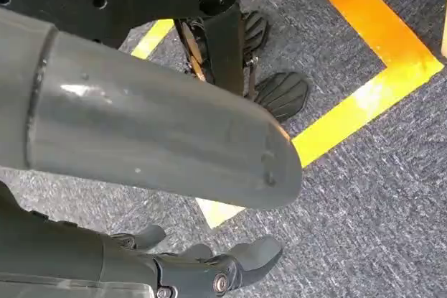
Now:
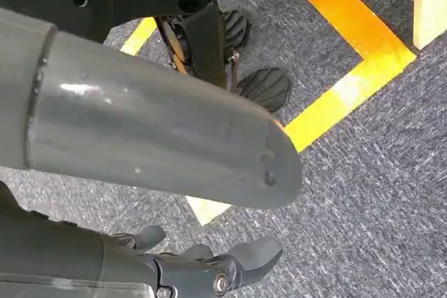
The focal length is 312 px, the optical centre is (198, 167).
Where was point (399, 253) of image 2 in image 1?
[414, 270]
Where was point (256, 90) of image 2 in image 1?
[272, 93]
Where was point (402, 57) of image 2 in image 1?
[429, 66]
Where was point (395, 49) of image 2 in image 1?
[421, 58]
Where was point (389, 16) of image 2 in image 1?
[416, 22]
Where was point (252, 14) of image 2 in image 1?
[272, 16]
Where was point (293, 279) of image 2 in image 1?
[301, 289]
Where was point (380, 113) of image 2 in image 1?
[402, 123]
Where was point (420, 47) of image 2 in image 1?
out of view
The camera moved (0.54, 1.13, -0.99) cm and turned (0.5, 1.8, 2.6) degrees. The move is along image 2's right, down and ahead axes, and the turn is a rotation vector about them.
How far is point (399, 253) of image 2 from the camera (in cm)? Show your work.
Same point in image 1: (414, 270)
Lens distortion: small
Without the rotation = (414, 270) rotated by (-0.5, -1.8, -2.6) degrees = (405, 261)
Shift in y = 261 - 253 = 8 px, too small to triangulate
Depth ≈ 53.6 cm
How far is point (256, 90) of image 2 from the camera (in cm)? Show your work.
Same point in image 1: (272, 93)
Lens distortion: small
Without the rotation = (272, 93) rotated by (-0.5, -1.8, -2.6) degrees = (258, 93)
Shift in y = 93 - 90 = 3 px, too small to triangulate
Depth ≈ 69.8 cm
